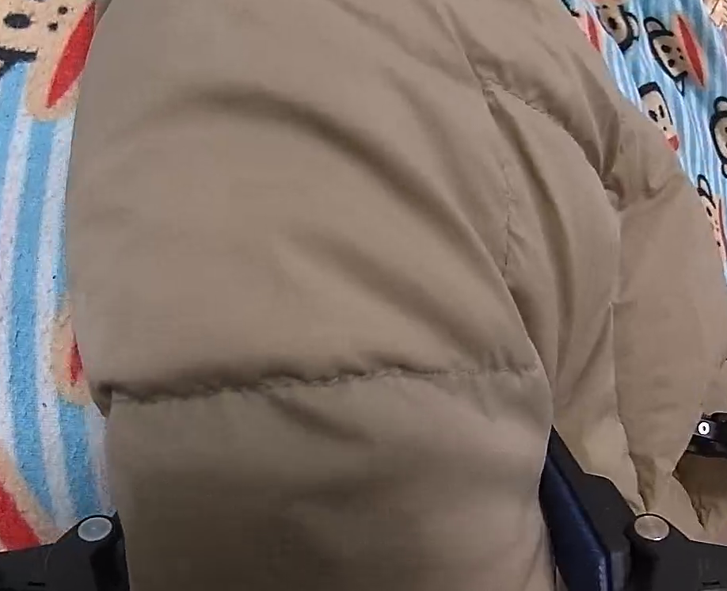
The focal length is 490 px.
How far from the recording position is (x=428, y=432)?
7.2 cm

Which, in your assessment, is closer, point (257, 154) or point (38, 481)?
point (257, 154)

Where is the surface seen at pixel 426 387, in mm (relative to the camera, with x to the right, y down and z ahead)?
(10, 14, 73)

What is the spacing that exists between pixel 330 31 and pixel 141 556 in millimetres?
99

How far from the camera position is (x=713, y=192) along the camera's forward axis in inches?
15.93

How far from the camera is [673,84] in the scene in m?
0.390

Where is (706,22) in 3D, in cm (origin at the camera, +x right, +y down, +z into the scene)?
(35.2, -28.4, 35.2)

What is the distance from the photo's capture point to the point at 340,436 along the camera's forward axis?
6.8 cm

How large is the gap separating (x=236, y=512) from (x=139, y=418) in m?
0.021

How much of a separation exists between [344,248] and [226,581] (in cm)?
5.5

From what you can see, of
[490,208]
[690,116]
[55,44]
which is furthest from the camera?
[690,116]

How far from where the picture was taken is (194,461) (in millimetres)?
65

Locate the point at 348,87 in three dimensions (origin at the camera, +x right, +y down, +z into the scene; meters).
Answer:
(-0.003, -0.037, 0.082)

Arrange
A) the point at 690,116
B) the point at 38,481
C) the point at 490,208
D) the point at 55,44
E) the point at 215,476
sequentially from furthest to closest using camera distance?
the point at 690,116, the point at 55,44, the point at 38,481, the point at 490,208, the point at 215,476

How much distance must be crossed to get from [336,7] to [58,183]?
10.8 cm

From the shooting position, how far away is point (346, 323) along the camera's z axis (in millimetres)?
72

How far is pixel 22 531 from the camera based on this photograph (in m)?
0.108

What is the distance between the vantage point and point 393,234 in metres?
0.078

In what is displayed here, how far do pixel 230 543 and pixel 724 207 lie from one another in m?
0.547

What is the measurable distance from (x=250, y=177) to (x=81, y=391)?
9.9 cm

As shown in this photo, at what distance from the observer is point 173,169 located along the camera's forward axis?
77 millimetres

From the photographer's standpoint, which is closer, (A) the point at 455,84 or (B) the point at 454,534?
(B) the point at 454,534

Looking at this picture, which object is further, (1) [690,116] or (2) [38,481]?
(1) [690,116]
